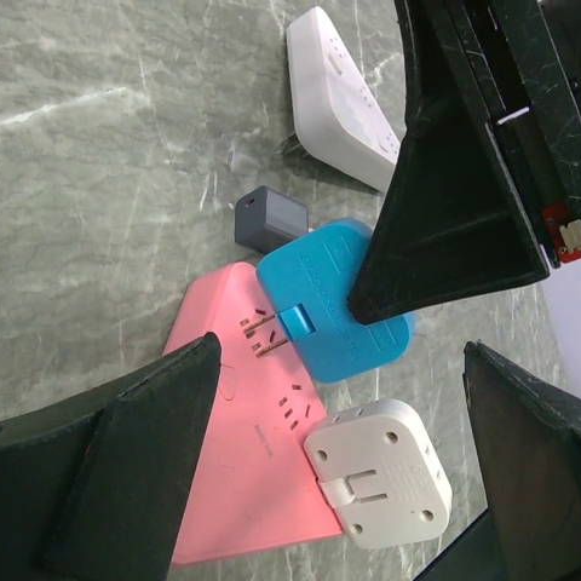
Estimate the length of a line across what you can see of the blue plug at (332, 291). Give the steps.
Actual span ≈ 6.3 cm
Edge pixels: (305, 236), (371, 368)
Span in the image = sqrt((371 - 305)^2 + (368 - 236)^2) = 148 px
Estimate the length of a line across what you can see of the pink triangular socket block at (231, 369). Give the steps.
Actual span ≈ 12.2 cm
Edge pixels: (217, 270), (258, 549)
Span in the image = sqrt((258 - 217)^2 + (549 - 270)^2) = 282 px
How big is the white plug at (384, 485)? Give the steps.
Actual span ≈ 6.7 cm
Edge pixels: (352, 409), (409, 543)
Span in the image = sqrt((409 - 352)^2 + (543 - 409)^2) = 146 px
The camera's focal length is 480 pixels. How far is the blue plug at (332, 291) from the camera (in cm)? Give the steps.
Depth = focal length * actual span / span in the image = 480 * 6.3 / 148 = 20.4 cm
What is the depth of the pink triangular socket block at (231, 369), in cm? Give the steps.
Depth = focal length * actual span / span in the image = 480 * 12.2 / 282 = 20.8 cm
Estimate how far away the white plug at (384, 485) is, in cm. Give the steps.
Depth = focal length * actual span / span in the image = 480 * 6.7 / 146 = 22.0 cm
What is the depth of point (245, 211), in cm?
27.3
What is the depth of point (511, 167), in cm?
14.4
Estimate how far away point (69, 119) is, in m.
0.21
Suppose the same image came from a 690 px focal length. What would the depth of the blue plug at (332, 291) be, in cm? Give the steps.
Depth = focal length * actual span / span in the image = 690 * 6.3 / 148 = 29.4 cm
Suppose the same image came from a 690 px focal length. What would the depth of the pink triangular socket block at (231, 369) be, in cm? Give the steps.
Depth = focal length * actual span / span in the image = 690 * 12.2 / 282 = 29.9 cm
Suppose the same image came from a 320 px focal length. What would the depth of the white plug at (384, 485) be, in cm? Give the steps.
Depth = focal length * actual span / span in the image = 320 * 6.7 / 146 = 14.7 cm
